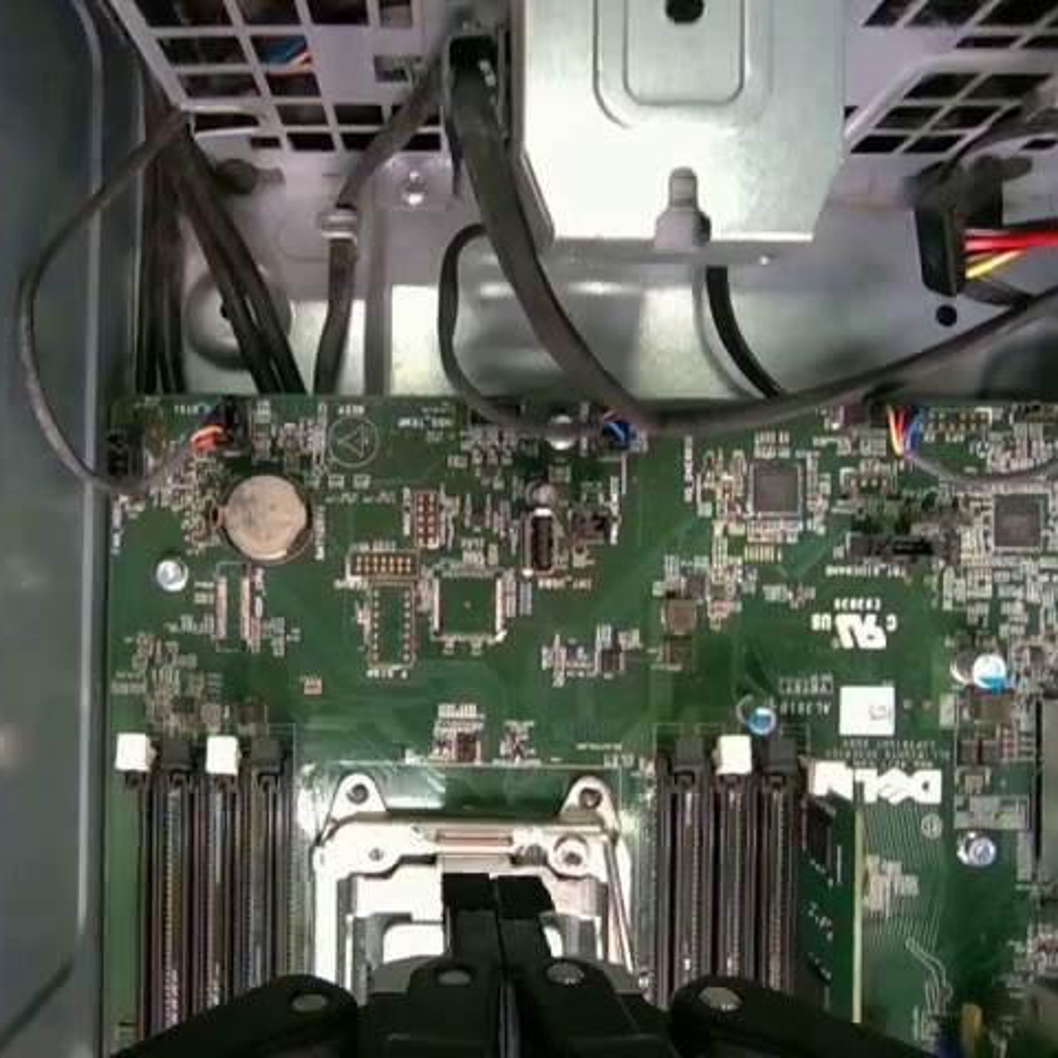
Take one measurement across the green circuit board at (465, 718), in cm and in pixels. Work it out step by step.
Physical size ~ 22.5 cm
Opposite edges: (110, 709), (1039, 735)
Size in the image = sqrt((1039 - 110)**2 + (735 - 709)**2) = 929 px
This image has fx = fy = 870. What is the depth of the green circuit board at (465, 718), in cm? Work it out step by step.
Distance from the camera = focal length * physical size / size in the image = 870 * 22.5 / 929 = 21.1 cm
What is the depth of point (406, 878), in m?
0.20
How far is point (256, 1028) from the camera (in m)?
0.09
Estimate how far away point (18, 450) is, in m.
0.18
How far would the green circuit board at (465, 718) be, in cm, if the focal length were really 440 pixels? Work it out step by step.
Distance from the camera = focal length * physical size / size in the image = 440 * 22.5 / 929 = 10.7 cm
